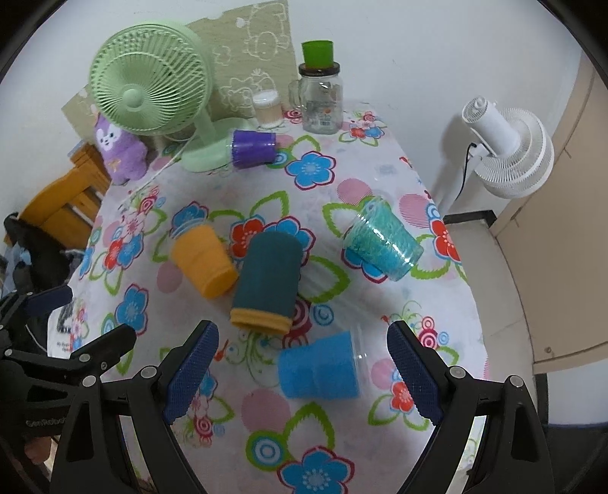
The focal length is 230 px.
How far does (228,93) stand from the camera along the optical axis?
41.5 cm

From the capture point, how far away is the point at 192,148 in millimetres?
418

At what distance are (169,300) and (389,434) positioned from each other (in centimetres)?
33.5

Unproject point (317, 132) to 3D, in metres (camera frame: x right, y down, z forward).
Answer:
(0.031, -0.251, 0.409)

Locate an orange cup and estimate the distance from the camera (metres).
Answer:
(203,260), 0.253 metres

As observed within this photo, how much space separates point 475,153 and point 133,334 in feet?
2.41

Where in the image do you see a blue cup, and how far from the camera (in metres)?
[319, 365], 0.185 metres

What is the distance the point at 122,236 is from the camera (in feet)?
1.21

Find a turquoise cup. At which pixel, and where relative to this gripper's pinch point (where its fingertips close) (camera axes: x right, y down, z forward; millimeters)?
[382, 243], offset (83, -54, 106)

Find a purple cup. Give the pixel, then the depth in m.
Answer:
[253,148], 0.344 m

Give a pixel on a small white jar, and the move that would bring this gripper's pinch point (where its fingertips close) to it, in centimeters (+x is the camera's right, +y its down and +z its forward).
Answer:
(268, 110), offset (-7.0, -34.1, 27.5)

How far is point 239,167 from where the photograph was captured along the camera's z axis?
396mm

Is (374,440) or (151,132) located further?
(151,132)

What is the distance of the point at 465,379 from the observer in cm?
6.2

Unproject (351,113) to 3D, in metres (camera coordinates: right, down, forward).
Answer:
(0.111, -0.329, 0.444)

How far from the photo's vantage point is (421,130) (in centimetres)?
55.8

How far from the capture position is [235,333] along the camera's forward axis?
0.27m

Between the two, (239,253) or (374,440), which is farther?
(239,253)

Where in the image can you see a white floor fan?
(505, 152)

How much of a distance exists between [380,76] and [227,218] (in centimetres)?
48.8

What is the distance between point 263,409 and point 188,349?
0.19 metres

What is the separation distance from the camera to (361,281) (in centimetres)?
27.8

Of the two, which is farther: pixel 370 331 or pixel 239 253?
pixel 239 253
